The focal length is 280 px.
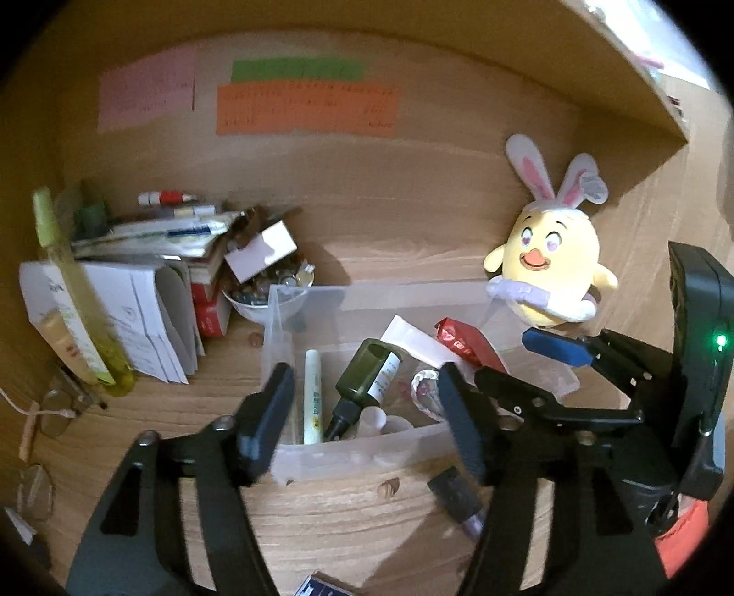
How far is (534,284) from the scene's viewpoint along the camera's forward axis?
0.322 m

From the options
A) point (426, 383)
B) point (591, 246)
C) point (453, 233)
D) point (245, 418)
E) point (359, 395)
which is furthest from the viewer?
point (453, 233)

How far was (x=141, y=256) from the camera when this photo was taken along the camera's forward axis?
0.586 feet

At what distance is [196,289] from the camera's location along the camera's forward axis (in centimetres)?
24.0

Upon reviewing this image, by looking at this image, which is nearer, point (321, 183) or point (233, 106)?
point (233, 106)

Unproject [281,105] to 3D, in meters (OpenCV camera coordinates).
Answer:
(-0.094, -0.211, 0.250)

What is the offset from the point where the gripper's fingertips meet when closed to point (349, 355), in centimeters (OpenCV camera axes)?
(-1.9, 2.9, 17.0)

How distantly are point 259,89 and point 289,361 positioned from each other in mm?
296

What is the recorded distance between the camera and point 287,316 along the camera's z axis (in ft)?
0.903

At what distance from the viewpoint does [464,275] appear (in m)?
0.451

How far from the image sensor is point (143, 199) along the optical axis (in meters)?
0.251

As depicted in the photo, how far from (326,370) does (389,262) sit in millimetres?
191

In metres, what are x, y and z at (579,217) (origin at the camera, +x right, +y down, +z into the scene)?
(0.288, -0.107, 0.293)

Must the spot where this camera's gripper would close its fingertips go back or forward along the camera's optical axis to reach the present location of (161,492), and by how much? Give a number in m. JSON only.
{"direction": "back", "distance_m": 0.086}

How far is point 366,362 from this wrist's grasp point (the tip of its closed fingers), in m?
0.102

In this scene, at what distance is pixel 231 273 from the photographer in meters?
0.282

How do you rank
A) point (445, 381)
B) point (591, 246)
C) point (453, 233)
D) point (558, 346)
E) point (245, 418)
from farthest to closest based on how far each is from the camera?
point (453, 233), point (591, 246), point (558, 346), point (445, 381), point (245, 418)

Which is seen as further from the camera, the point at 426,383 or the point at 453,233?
the point at 453,233

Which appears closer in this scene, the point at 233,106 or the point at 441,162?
the point at 233,106

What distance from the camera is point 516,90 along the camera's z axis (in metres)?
0.275

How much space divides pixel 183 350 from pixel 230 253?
109mm

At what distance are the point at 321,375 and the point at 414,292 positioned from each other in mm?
127

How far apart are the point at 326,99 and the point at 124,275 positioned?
0.882 feet

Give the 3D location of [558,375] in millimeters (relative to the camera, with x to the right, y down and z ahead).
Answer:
(179, 74, 213)

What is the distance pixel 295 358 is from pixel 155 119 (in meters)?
0.331

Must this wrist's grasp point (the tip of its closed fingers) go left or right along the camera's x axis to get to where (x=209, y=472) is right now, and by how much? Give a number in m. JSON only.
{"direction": "left", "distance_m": 0.039}

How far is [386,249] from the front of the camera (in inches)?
15.40
